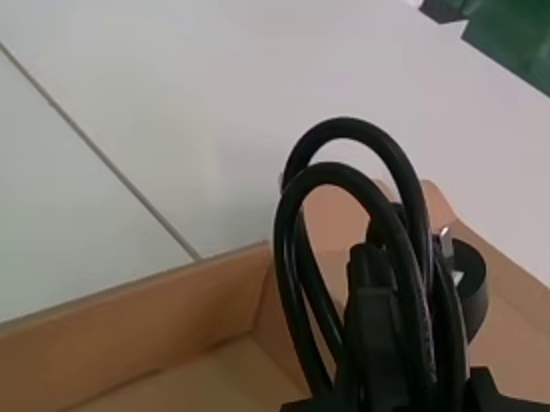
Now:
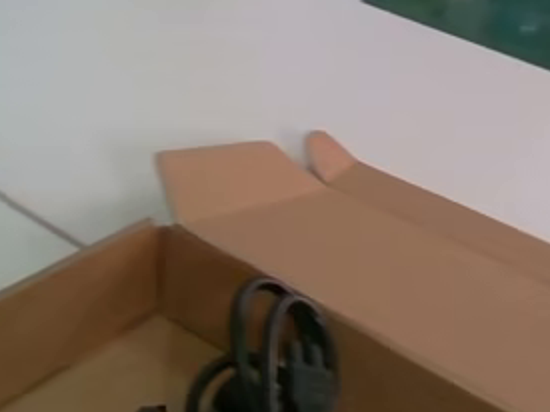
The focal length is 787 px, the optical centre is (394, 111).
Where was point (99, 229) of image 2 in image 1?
[205, 232]
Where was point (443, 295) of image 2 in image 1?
[539, 395]
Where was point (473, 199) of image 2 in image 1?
out of view
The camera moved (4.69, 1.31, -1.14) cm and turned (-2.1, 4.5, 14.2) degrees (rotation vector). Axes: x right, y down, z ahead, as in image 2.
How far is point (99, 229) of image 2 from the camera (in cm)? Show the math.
Match in image 1: (205, 232)
Lens distortion: small
Without the rotation = (205, 232) rotated by (2.1, -4.5, -14.2) degrees = (173, 256)
Shift in x = 173 - 99 = 74 px
Pixels from centre = 173 - 394 = -221 px
Depth = (focal length * move right - pixels from centre * move ahead) / shift = (787 * 4.69 - (-221) * (-1.14)) / 74 = (3691.03 - 251.94) / 74 = 3439.09 / 74 = 46.5 cm
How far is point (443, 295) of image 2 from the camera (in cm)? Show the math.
Match in image 1: (539, 395)
Lens distortion: small
Without the rotation = (539, 395) rotated by (2.1, -4.5, -14.2) degrees = (535, 324)
Shift in x = 535 - 443 = 92 px
Pixels from centre = 535 - 394 = 141 px
Depth = (focal length * move right - pixels from centre * move ahead) / shift = (787 * 4.69 - 141 * (-1.14)) / 92 = (3691.03 - (-160.74)) / 92 = 3851.77 / 92 = 41.9 cm
